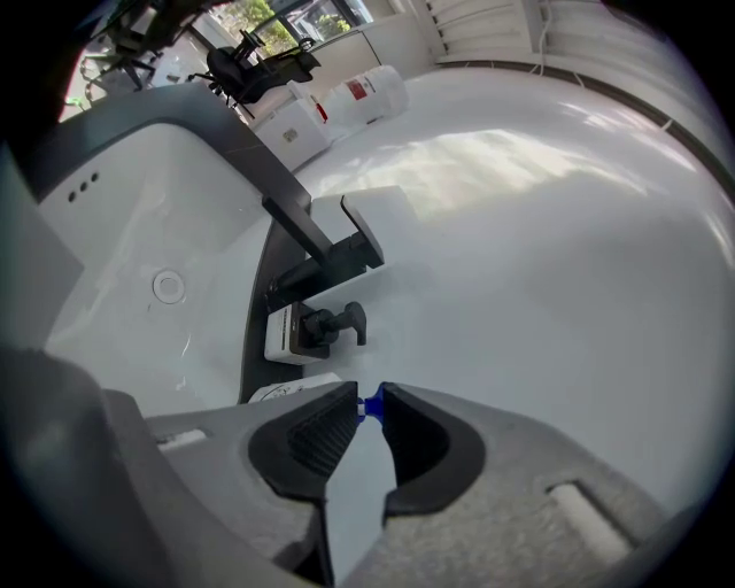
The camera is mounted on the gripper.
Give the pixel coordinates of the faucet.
(308, 229)
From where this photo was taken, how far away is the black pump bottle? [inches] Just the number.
8.1
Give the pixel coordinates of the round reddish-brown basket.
not in the image
